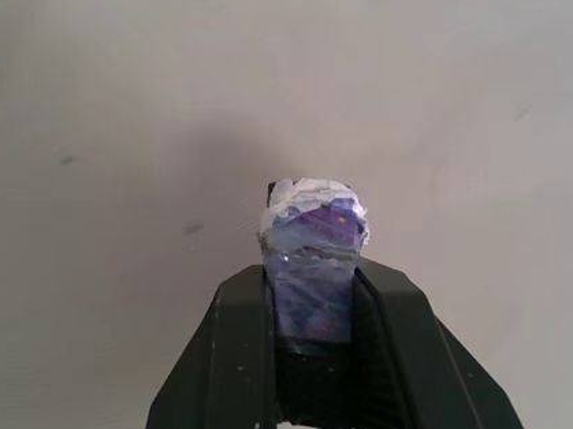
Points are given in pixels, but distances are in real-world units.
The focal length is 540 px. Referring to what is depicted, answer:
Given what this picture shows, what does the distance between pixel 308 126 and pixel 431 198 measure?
0.119ft

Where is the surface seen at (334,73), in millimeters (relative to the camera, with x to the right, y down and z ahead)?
(12, -36, 140)

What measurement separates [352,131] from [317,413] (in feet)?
0.25

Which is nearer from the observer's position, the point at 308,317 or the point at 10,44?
the point at 308,317

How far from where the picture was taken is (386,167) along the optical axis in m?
0.14

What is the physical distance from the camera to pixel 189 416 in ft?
0.20

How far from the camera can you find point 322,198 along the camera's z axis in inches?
3.56

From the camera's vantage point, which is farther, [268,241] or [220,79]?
[220,79]

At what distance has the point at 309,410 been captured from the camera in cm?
8.2

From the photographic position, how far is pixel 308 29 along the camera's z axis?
14.0cm

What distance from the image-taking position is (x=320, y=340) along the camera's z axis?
81 mm

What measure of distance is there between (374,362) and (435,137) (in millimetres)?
86

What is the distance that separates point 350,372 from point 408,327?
0.048 feet

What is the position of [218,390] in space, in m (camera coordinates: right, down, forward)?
(-0.008, 0.021, 0.063)

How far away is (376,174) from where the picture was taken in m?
0.14

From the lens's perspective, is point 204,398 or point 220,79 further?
point 220,79

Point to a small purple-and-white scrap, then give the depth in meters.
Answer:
[311, 224], 0.088 meters

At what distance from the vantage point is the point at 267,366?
2.54 inches
